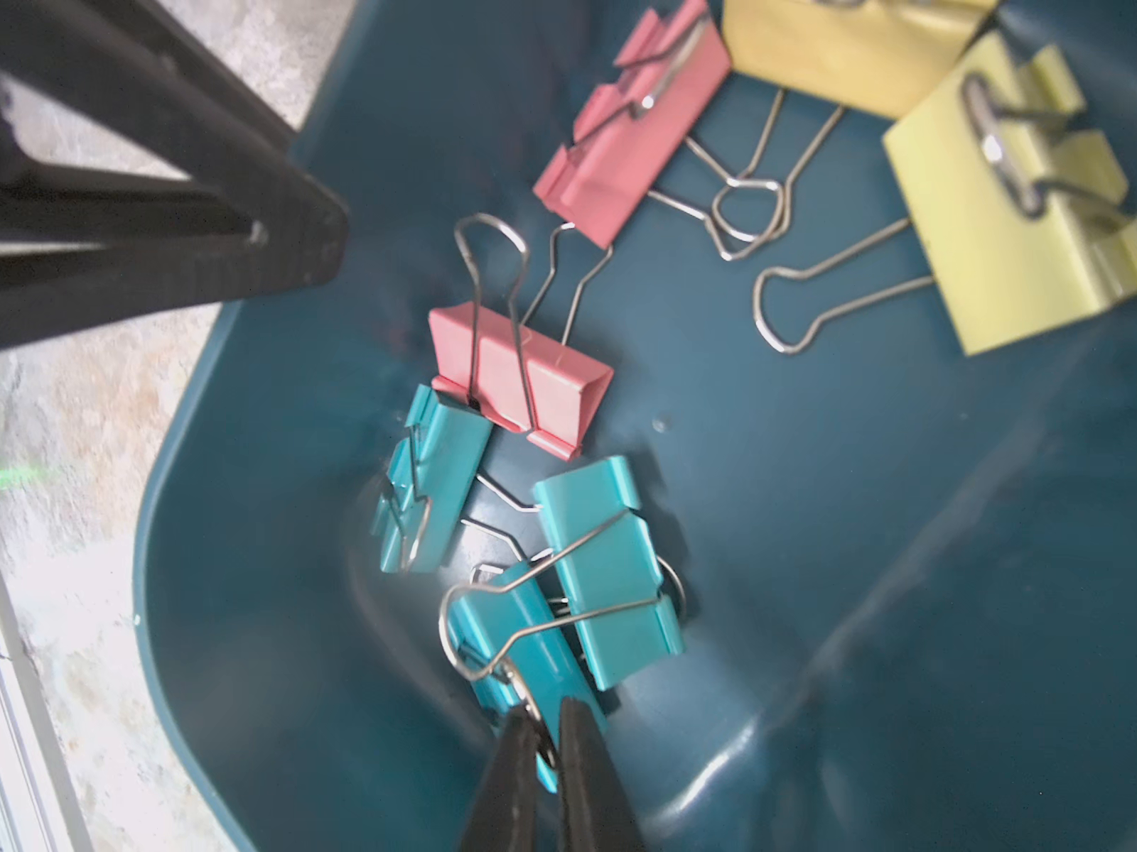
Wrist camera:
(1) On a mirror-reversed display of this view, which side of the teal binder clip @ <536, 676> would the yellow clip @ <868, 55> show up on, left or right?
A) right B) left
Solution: B
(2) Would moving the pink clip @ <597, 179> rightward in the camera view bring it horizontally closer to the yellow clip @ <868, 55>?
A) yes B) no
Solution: A
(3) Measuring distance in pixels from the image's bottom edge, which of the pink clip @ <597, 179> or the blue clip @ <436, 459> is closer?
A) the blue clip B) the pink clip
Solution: A
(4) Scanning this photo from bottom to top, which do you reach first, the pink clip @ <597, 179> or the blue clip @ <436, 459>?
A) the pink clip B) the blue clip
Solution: B
